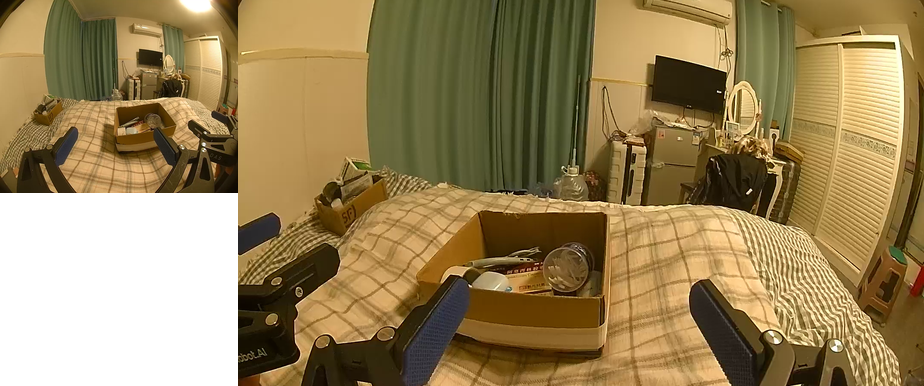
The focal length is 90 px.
depth order the black jacket located at (x=171, y=89) vs the small fridge located at (x=148, y=84) - farther: The small fridge.
Distance (the small fridge located at (x=148, y=84), the open cardboard box located at (x=166, y=130)): 1987 mm.
farther from camera (the plaid blanket located at (x=95, y=148) vs the red flat packet located at (x=139, y=127)): The red flat packet.
